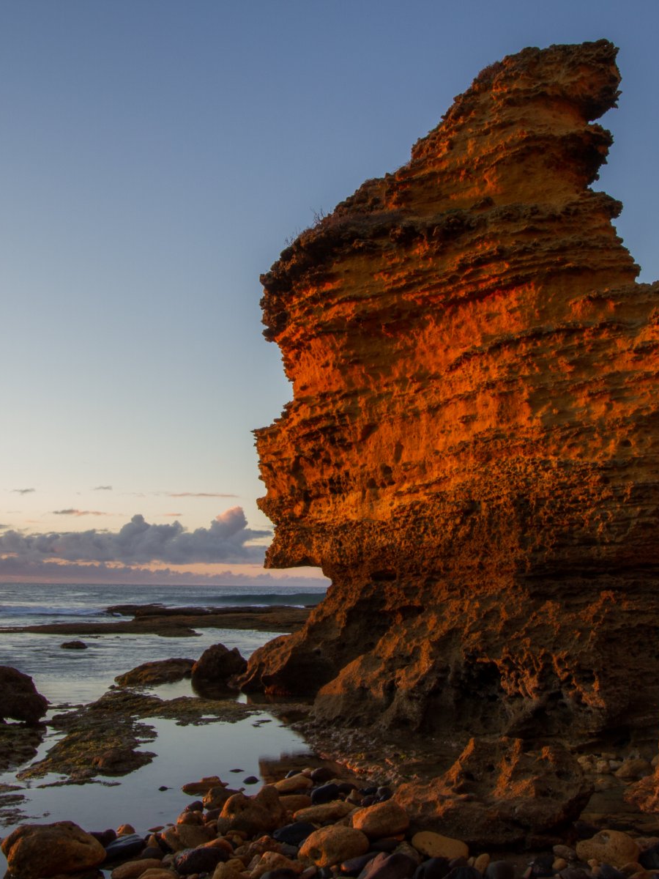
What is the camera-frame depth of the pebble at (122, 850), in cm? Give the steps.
Edges: (105, 854), (147, 843)
Physical size parallel to the image plane ≈ 32.9 cm
Apparent size = sqrt((147 - 105)^2 + (854 - 843)^2) = 43 px
Focal length ≈ 760 px
Distance = focal length * physical size / apparent size = 760 * 32.9 / 43 = 581.5 cm
